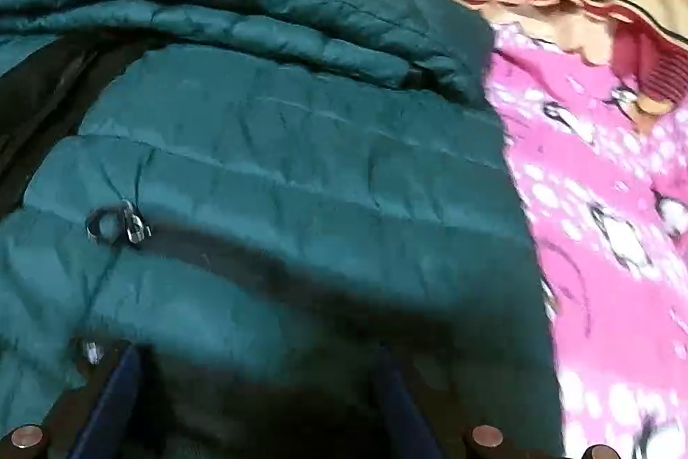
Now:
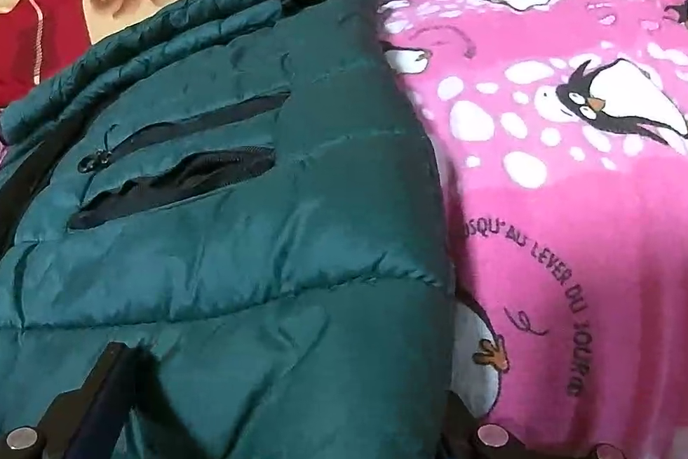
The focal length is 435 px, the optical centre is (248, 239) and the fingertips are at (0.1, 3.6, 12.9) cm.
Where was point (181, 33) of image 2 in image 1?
[265, 18]
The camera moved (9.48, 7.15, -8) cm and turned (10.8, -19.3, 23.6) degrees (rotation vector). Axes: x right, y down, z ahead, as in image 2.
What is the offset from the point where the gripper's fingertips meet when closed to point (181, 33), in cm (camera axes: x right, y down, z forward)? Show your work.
In image 1: (265, 18)
Lens distortion: large, but it has little effect on this depth
Corrected for the turn = (265, 18) rotated by (-10.8, 19.3, -23.6) degrees = (335, 88)
Disparity in x = 335 - 181 = 154 px
Pixels from centre = 335 - 248 = 87 px
Depth = (focal length * move right - pixels from centre * move ahead) / disparity = (435 * 9.48 - 87 * (-8)) / 154 = (4123.8 - (-696)) / 154 = 4819.8 / 154 = 31.3 cm
Right of the camera ≈ -5.3 cm
Down from the camera ≈ -16.3 cm
From the fingertips = (right, down, depth) - fingertips = (-5.3, -16.3, 31.3) - (0.1, 3.6, 12.9) = (-5.4, -19.9, 18.4) cm
If I closed now, would that point be between the fingertips? no
